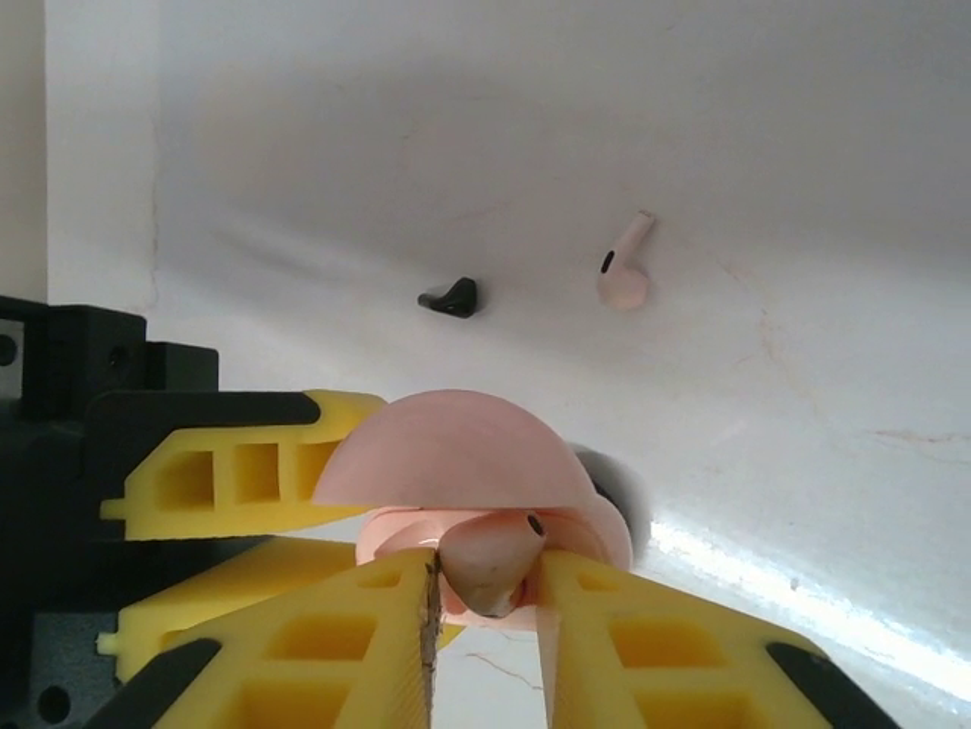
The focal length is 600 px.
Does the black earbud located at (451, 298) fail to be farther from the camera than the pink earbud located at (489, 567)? no
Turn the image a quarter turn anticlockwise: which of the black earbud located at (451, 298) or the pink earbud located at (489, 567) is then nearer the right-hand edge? the pink earbud
